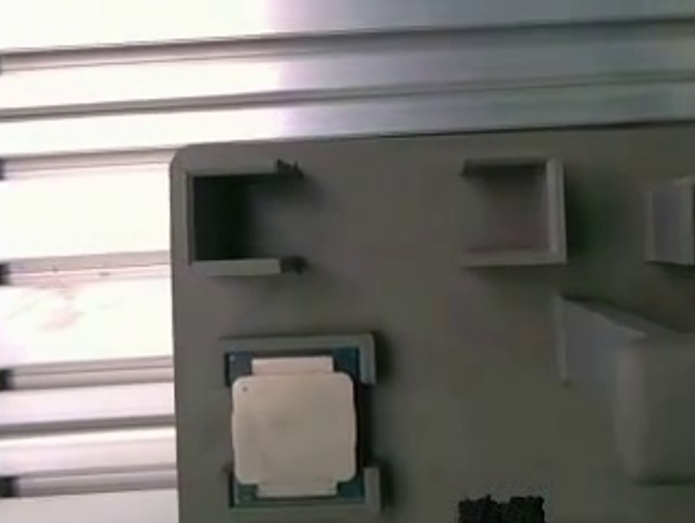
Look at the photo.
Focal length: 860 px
the cpu at x=293, y=429 distance from lens: 30.8 cm
distance from camera to the spot at x=392, y=336: 31.9 cm
the plate at x=472, y=323 z-depth: 31.6 cm
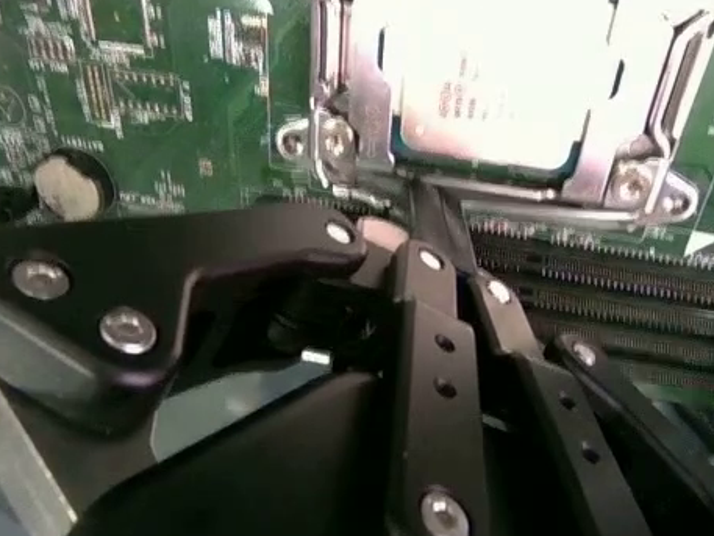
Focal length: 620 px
the spot at x=539, y=210 distance from lens: 14.9 cm
distance from camera to the cpu at x=500, y=57: 12.7 cm
the spot at x=324, y=178 z-depth: 15.7 cm
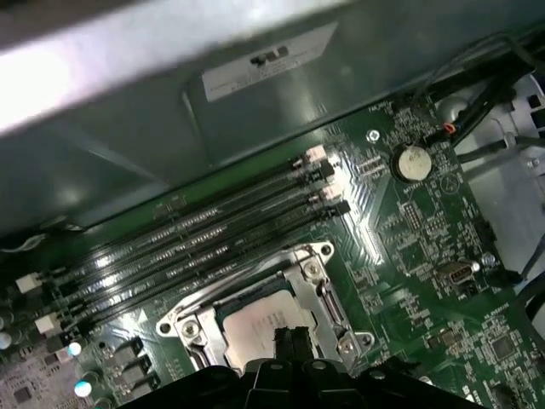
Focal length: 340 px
the cpu at x=254, y=323 distance from lens: 17.2 cm
distance from camera to the spot at x=359, y=369: 18.7 cm
the spot at x=124, y=383 z-depth: 17.0 cm
